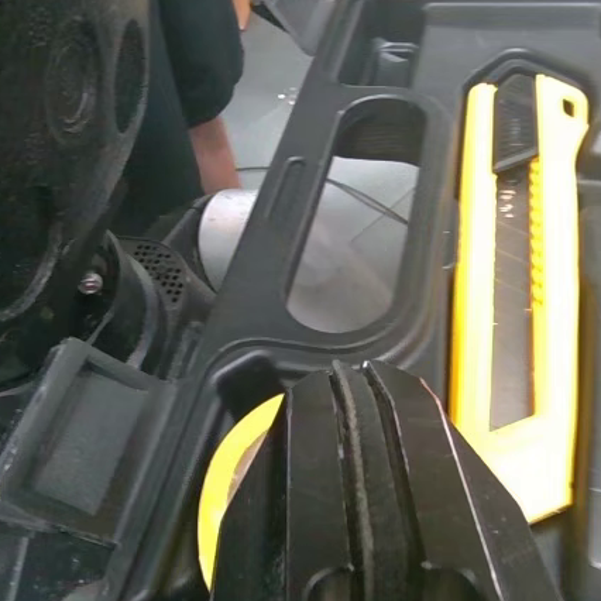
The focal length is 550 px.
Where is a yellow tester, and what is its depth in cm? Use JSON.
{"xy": [529, 452], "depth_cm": 10.9}
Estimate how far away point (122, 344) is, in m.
0.218
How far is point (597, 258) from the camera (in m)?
0.127
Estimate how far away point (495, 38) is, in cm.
18.0
